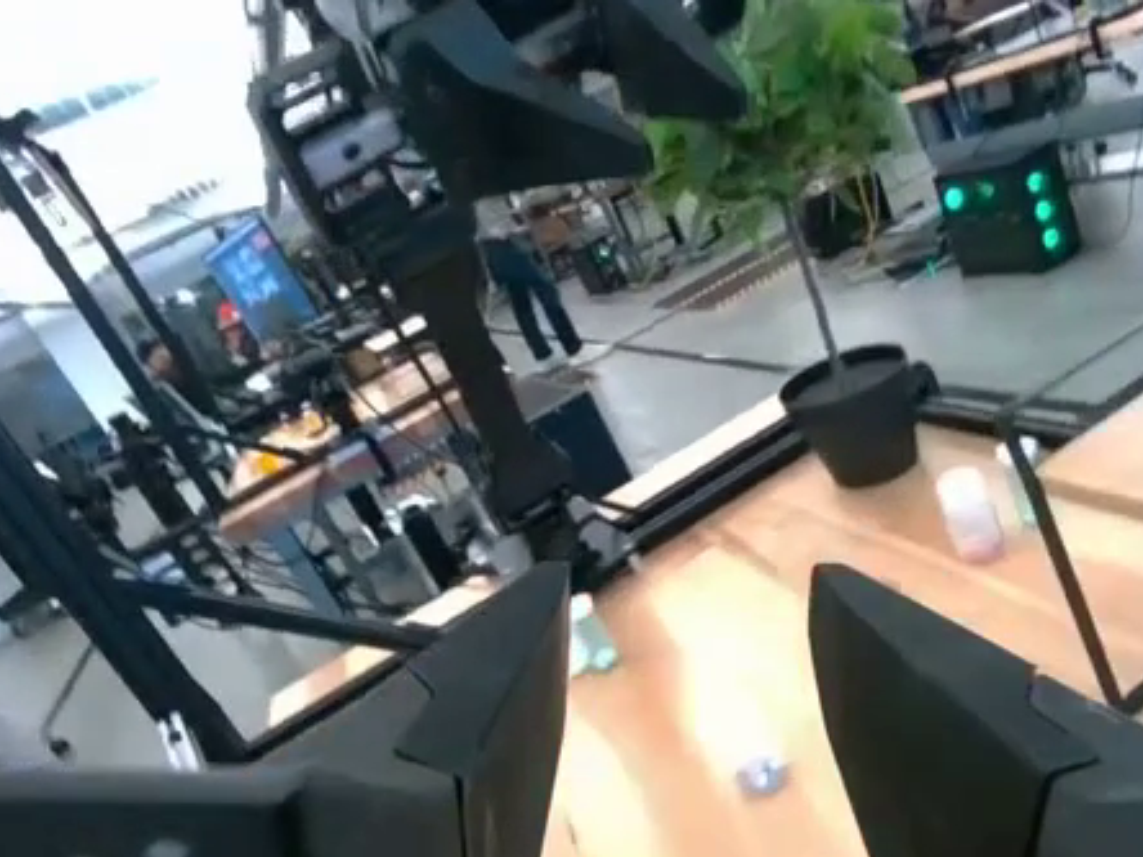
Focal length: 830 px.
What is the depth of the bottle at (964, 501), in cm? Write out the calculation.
Real span ≈ 7.0 cm
Opposite edges: (953, 468), (984, 559)
Span in the image = √((984 - 953)² + (559 - 468)²) = 96 px
Depth = focal length · real span / span in the image = 830 · 7.0 / 96 = 60.5 cm
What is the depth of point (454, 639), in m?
0.08
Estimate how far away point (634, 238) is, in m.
5.78
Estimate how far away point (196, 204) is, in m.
4.03
